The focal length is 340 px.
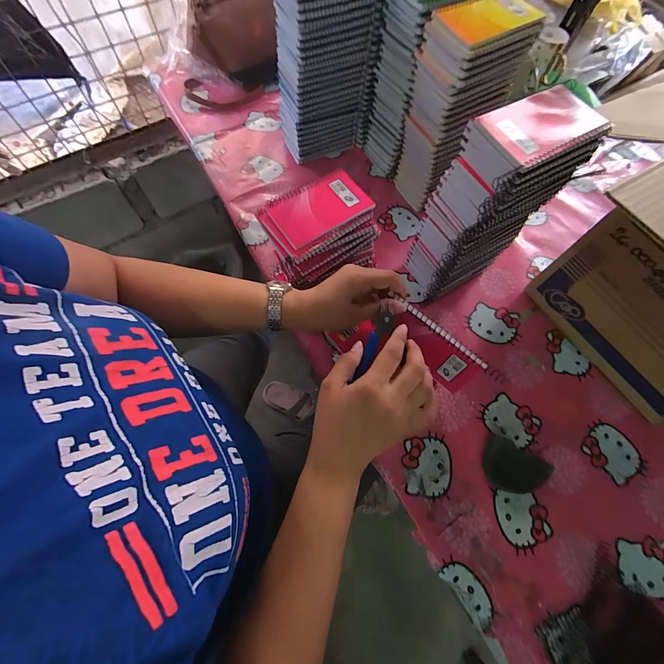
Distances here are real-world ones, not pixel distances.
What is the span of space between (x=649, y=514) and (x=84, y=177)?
1.412m

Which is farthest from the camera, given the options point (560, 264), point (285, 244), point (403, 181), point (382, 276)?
point (403, 181)

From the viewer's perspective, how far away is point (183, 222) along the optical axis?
3.868 ft

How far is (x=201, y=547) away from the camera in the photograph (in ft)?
0.710

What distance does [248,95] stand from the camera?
2.580 feet

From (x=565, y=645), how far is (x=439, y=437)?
0.269 metres

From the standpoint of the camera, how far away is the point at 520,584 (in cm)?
43.5

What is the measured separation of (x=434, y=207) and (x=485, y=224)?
0.289ft

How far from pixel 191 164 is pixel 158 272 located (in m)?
0.822

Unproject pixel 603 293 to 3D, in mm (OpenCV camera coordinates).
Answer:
(386, -54, 478)

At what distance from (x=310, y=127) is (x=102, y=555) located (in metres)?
0.712

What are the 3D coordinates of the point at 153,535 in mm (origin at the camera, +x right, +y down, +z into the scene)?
(-103, 117, 193)

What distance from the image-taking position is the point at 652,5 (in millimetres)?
1196

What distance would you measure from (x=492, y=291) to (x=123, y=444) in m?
0.596

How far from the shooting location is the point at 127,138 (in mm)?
961

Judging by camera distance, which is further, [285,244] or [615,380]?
[615,380]

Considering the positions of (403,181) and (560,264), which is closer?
(560,264)

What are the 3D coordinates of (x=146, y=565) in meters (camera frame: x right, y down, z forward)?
(-0.100, 0.126, 0.181)

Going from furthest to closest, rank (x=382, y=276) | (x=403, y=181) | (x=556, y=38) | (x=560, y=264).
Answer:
(x=556, y=38)
(x=403, y=181)
(x=560, y=264)
(x=382, y=276)

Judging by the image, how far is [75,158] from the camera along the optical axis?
0.910m

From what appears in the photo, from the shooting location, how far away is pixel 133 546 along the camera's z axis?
0.602 feet

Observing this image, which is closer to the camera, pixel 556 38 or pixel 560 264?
pixel 560 264

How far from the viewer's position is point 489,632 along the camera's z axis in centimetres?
41.4
